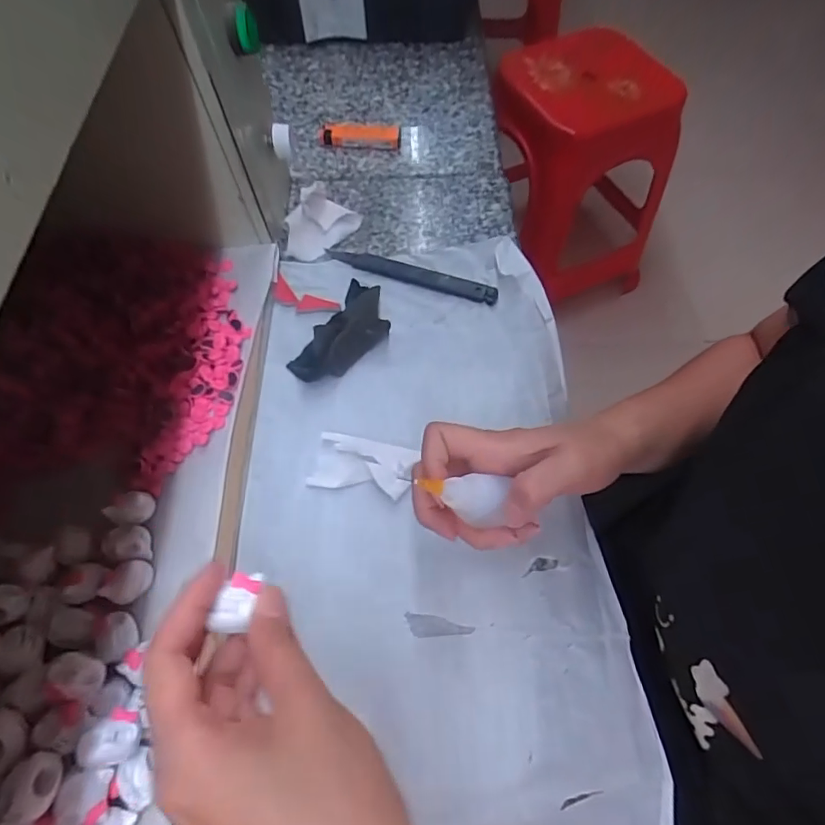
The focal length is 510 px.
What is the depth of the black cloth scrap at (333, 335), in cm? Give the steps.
Edge pixels: (379, 287), (304, 382)
True span parallel to the image plane ≈ 9.2 cm
Span in pixels = √((379 − 304)² + (382 − 287)²) = 121 px
Distance = focal length × true span ÷ span in pixels = 510 × 9.2 ÷ 121 = 38.8 cm
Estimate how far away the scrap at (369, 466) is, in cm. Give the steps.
Edge pixels: (315, 461), (411, 477)
True span parallel to the image plane ≈ 6.5 cm
Span in pixels = √((411 − 315)² + (477 − 461)²) = 97 px
Distance = focal length × true span ÷ span in pixels = 510 × 6.5 ÷ 97 = 34.2 cm
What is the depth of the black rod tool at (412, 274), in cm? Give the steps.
Edge pixels: (328, 252), (498, 297)
True span parallel to the image plane ≈ 14.3 cm
Span in pixels = √((498 − 328)² + (297 − 252)²) = 176 px
Distance = focal length × true span ÷ span in pixels = 510 × 14.3 ÷ 176 = 41.4 cm
